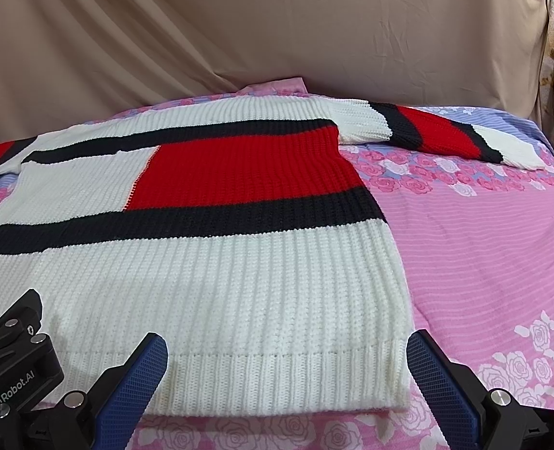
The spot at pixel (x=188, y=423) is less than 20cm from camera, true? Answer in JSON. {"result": true}
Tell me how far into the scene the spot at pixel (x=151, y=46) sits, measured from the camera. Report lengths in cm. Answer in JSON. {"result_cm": 46.0}
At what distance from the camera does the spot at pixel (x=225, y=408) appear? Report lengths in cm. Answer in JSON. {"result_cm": 12.1}
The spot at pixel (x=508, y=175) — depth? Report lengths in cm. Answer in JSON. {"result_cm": 32.6}
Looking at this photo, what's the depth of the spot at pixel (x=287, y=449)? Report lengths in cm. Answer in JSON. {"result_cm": 11.0}
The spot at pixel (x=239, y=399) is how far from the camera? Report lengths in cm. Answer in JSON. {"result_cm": 12.4}
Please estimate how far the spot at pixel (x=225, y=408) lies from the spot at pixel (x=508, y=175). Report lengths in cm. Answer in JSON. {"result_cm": 44.1}
